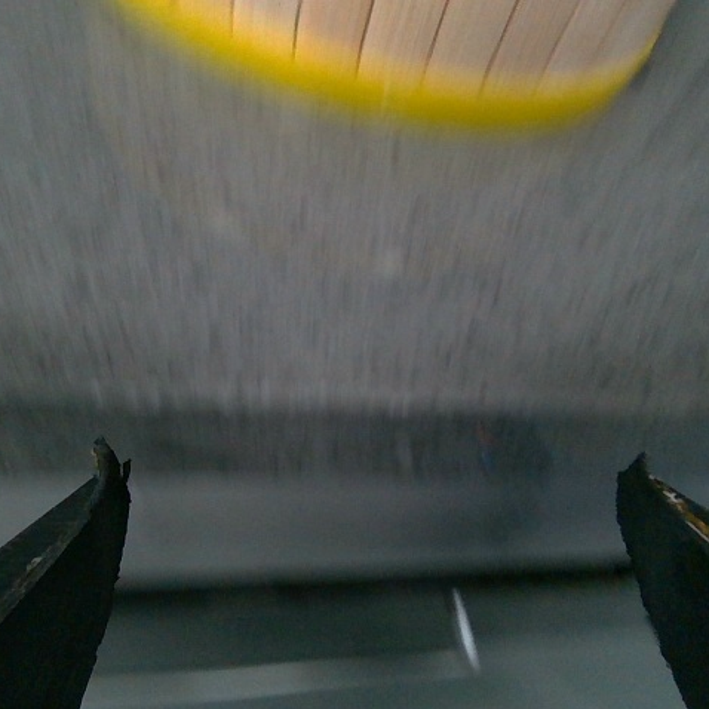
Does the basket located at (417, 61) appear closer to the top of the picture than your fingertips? Yes
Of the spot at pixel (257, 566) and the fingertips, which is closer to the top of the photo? The fingertips
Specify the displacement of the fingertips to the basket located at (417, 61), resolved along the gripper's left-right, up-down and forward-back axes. Right: 23 millimeters / up: 60 millimeters / forward: 119 millimeters
